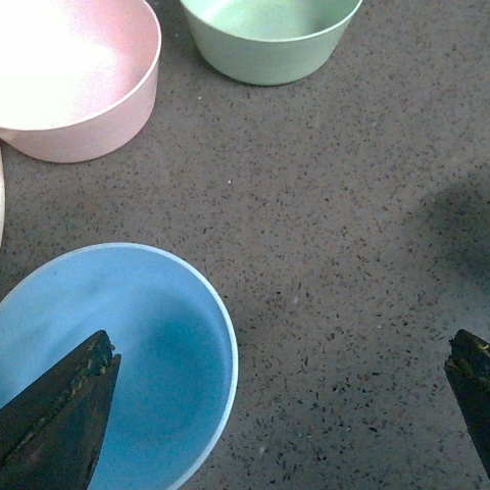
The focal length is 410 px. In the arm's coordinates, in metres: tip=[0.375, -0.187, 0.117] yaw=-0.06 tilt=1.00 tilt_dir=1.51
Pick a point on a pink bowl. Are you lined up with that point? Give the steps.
Pink bowl: at (57, 76)
Where the gripper would land if it went straight down: (251, 394)
Error right in the picture ≈ -0.126 m
Error up in the picture ≈ 0.194 m
Picture right, in the arm's axes = (cos(yaw), sin(yaw)) = (cos(-0.06), sin(-0.06)) = (0.998, -0.060)
Picture up, in the arm's axes = (-sin(yaw), cos(yaw)) = (0.060, 0.998)
Move = error right · picture right + error up · picture up = -0.126 · (0.998, -0.060) + 0.194 · (0.060, 0.998) = (-0.114, 0.201) m
Target = tip + move = (0.375, -0.187) + (-0.114, 0.201) = (0.261, 0.014) m
Length of the move = √((-0.114)² + 0.201²) = 0.231 m
Lined up (within 0.02 m)? 0.231 ≥ 0.02, so no
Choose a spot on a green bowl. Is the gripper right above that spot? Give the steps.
Green bowl: at (259, 41)
Where the gripper would land if it went straight down: (251, 394)
Error right in the picture ≈ 0.003 m
Error up in the picture ≈ 0.174 m
Picture right, in the arm's axes = (cos(yaw), sin(yaw)) = (cos(-0.06), sin(-0.06)) = (0.998, -0.060)
Picture up, in the arm's axes = (-sin(yaw), cos(yaw)) = (0.060, 0.998)
Move = error right · picture right + error up · picture up = 0.003 · (0.998, -0.060) + 0.174 · (0.060, 0.998) = (0.013, 0.173) m
Target = tip + move = (0.375, -0.187) + (0.013, 0.173) = (0.388, -0.014) m
Length of the move = √(0.013² + 0.173²) = 0.173 m
Lined up (within 0.02 m)? 0.173 ≥ 0.02, so no
